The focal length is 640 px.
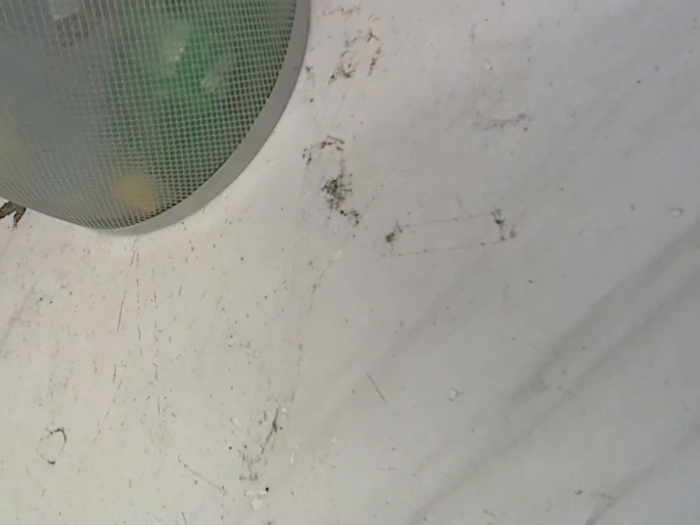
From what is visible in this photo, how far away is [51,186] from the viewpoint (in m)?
0.29

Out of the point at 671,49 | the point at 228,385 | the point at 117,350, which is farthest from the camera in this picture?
the point at 117,350

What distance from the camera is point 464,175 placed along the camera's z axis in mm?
304

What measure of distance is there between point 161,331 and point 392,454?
137 mm

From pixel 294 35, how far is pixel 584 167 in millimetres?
151

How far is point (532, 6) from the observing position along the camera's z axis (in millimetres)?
314

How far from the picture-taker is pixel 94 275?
374mm

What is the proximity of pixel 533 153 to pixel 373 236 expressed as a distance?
2.78 inches

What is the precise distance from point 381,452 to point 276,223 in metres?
0.12

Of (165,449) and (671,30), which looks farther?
(165,449)

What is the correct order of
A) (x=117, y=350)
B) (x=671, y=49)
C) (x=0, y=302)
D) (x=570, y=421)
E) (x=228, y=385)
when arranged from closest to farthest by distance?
(x=570, y=421) < (x=671, y=49) < (x=228, y=385) < (x=117, y=350) < (x=0, y=302)

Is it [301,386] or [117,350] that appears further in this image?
[117,350]

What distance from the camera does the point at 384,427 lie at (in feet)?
0.94

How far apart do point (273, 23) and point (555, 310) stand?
0.585 ft

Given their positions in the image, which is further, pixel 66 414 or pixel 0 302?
pixel 0 302

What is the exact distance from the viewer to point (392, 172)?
31.7 centimetres

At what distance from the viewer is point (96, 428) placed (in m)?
0.34

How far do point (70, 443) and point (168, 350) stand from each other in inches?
3.24

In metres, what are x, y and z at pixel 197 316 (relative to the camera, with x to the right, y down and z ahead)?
(-0.081, 0.027, 0.337)

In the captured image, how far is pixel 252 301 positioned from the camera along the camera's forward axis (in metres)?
0.33

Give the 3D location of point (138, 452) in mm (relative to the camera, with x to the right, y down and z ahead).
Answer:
(-111, 95, 328)

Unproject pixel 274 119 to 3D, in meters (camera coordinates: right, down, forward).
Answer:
(-0.041, -0.072, 0.346)

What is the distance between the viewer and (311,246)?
32.3 cm
